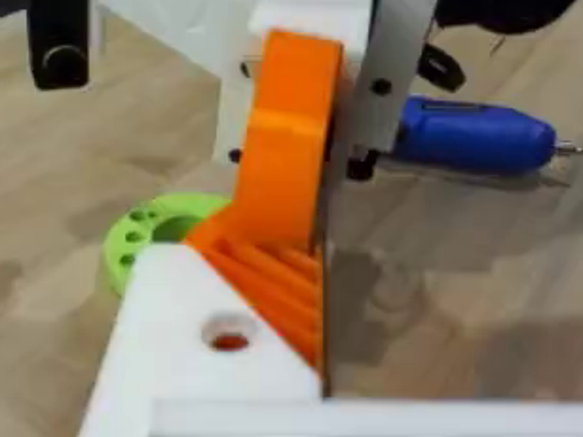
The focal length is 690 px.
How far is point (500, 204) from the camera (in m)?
0.469
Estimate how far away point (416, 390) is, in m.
0.339
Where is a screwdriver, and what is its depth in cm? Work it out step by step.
Position in the image: (471, 137)
Endpoints: (485, 174), (494, 106)
Apparent size = √((494 - 485)² + (174 - 106)²) = 69 px
Actual size ≈ 4.8 cm
Distance from the camera = focal length · actual size / apparent size = 690 · 4.8 / 69 = 48.0 cm
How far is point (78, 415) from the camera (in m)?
0.320
